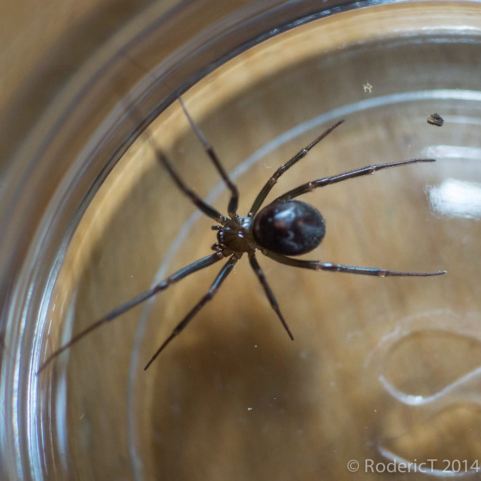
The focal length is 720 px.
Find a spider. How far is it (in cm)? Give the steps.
Pixel: (254, 235)
Endpoints: (40, 368), (433, 160)
Span in pixels = sqrt((433 - 40)**2 + (368 - 160)**2) = 445 px
Physical span ~ 3.7 cm
Depth = focal length * physical span / span in pixels = 720 * 3.7 / 445 = 6.0 cm
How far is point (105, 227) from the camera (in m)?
0.07
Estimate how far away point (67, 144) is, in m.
0.07
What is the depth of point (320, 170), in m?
0.07
